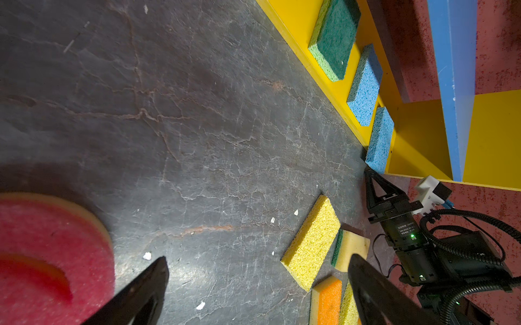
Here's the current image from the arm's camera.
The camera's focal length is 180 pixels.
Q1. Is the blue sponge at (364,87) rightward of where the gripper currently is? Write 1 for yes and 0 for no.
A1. 1

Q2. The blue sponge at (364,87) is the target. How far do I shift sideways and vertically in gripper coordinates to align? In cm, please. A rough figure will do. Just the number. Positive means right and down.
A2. 19, -5

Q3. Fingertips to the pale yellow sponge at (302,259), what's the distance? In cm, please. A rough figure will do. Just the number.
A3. 20

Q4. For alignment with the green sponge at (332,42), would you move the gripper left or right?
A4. right

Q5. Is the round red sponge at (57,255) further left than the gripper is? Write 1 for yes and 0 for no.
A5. 1

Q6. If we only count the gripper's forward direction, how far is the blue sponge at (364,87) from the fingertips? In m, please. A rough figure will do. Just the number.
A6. 0.28

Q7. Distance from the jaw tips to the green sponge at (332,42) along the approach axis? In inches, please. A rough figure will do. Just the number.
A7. 9

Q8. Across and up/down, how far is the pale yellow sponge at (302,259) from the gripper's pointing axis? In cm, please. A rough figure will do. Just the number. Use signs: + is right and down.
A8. 7, 15

